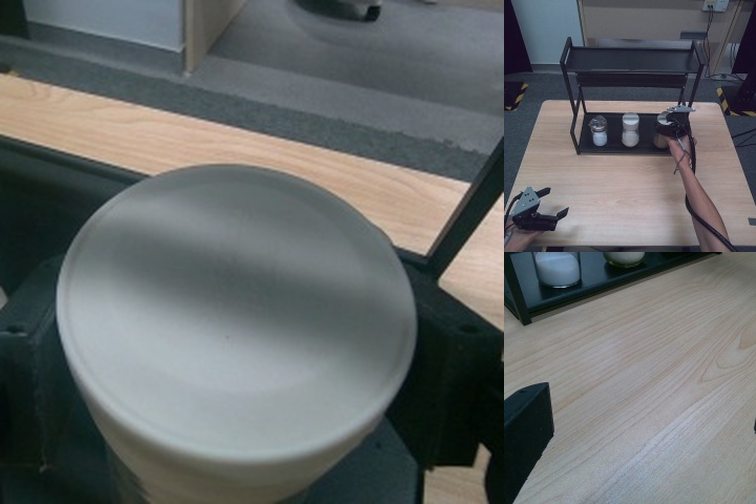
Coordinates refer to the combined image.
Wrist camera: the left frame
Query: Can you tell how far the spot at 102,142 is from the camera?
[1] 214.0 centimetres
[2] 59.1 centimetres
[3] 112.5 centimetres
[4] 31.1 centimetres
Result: 4
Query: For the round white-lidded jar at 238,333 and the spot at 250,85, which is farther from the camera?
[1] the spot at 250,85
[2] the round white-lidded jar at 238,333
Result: 1
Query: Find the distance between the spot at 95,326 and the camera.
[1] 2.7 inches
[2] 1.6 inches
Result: 1
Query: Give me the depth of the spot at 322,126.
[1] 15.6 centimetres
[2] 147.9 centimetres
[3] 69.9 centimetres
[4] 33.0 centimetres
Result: 2
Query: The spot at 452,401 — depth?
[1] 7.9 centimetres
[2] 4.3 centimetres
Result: 1
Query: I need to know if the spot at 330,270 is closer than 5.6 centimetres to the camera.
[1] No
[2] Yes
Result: 1
